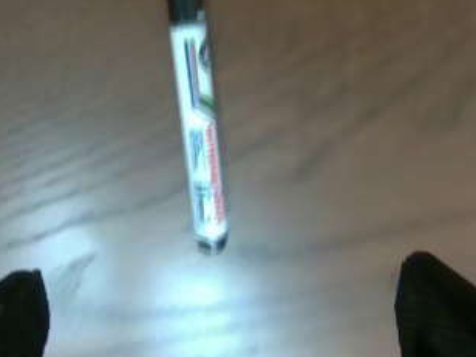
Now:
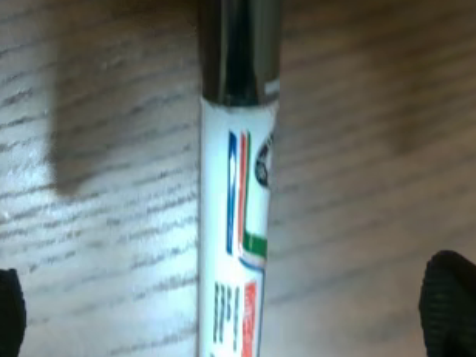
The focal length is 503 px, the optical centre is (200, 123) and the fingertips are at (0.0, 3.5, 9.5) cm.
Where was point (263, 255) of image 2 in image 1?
[213, 109]
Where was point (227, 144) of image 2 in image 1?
[183, 46]
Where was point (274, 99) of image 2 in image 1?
[203, 21]
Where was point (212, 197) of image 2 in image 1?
[180, 79]
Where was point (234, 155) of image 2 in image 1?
[187, 52]
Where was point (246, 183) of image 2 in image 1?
[196, 66]
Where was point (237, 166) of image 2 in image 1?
[189, 57]
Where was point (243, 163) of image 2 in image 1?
[192, 55]
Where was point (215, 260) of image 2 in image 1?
[187, 116]
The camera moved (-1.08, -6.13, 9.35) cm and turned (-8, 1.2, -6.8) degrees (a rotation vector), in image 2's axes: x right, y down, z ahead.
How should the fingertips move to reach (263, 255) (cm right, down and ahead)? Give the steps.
Match in image 1: (213, 109)
Lens distortion: small
With the camera's turn undone = (213, 109) rotated by (8, -1.2, 6.8) degrees = (208, 39)
Shift in y = 39 − 255 = -216 px
Pixels from centre = 39 − 123 = -84 px
Depth = (focal length × move down − pixels from centre × move ahead) ÷ shift = (503 × (-6.13) − (-84) × 9.35) ÷ (-216) = (-3083.39 − (-785.4)) ÷ (-216) = -2297.99 ÷ (-216) = 10.6 cm
Right of the camera = (x − centre x) × depth ÷ focal length = (263 − 200) × 10.6 ÷ 503 = 1.3 cm
Down from the camera = (y − centre y) × depth ÷ focal length = (255 − 123) × 10.6 ÷ 503 = 2.8 cm
From the fingertips = (right, down, depth) − fingertips = (1.3, 2.8, 10.6) − (0.0, 3.5, 9.5) = (1.3, -0.7, 1.1) cm
Between the fingers? maybe
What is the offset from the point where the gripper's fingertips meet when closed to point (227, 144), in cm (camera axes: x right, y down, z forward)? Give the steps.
Match in image 1: (183, 46)
Lens distortion: small
With the camera's turn undone = (183, 46) rotated by (8, -1.2, 6.8) degrees = (186, -30)
Shift in y = -30 − 144 = -174 px
Pixels from centre = -30 − 123 = -153 px
Depth = (focal length × move down − pixels from centre × move ahead) ÷ shift = (503 × (-6.13) − (-153) × 9.35) ÷ (-174) = (-3083.39 − (-1430.55)) ÷ (-174) = -1652.84 ÷ (-174) = 9.5 cm
Right of the camera = (x − centre x) × depth ÷ focal length = (227 − 200) × 9.5 ÷ 503 = 0.5 cm
Down from the camera = (y − centre y) × depth ÷ focal length = (144 − 123) × 9.5 ÷ 503 = 0.4 cm
From the fingertips = (right, down, depth) − fingertips = (0.5, 0.4, 9.5) − (0.0, 3.5, 9.5) = (0.5, -3.1, 0.0) cm
Between the fingers? no
